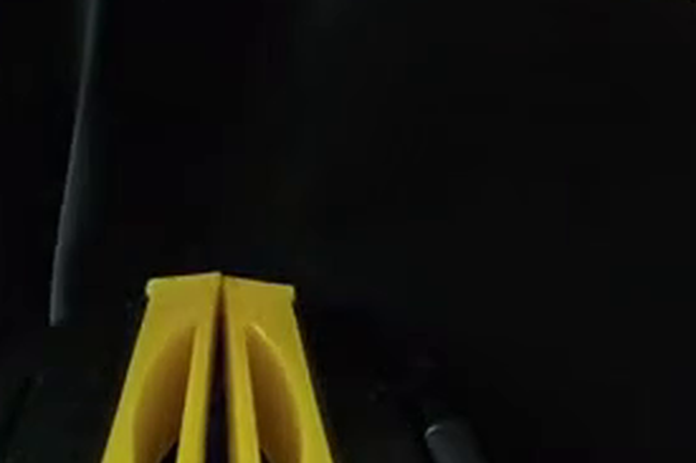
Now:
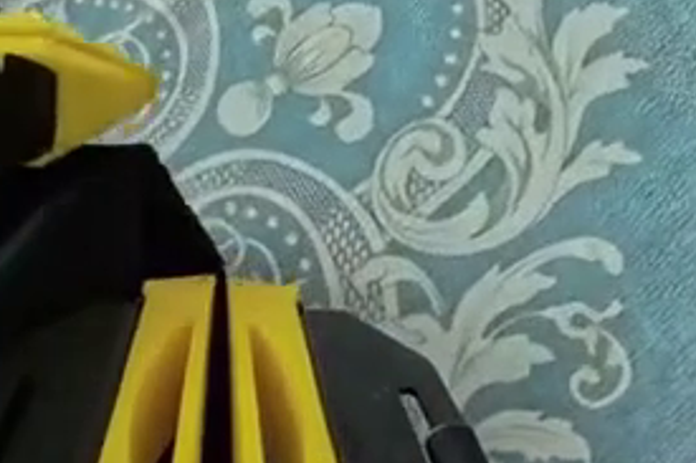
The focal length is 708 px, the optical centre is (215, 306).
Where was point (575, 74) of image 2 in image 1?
out of view
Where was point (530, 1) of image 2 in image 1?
out of view
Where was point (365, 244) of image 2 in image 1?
out of view
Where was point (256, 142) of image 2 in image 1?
out of view
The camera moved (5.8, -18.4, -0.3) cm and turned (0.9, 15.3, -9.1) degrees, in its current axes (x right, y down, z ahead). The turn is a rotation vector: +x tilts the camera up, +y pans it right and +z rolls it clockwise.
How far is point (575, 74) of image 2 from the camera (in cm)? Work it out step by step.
In image 1: out of view, so can't triangulate
Depth ≈ 21.2 cm
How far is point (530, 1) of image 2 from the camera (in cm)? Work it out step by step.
In image 1: out of view, so can't triangulate
Depth ≈ 22.3 cm
